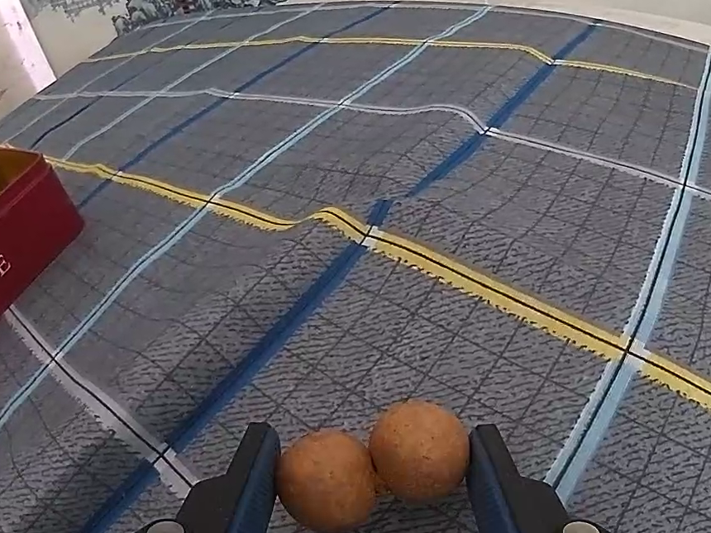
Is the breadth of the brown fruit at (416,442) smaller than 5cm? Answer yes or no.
yes
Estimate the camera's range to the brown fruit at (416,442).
~11.0cm
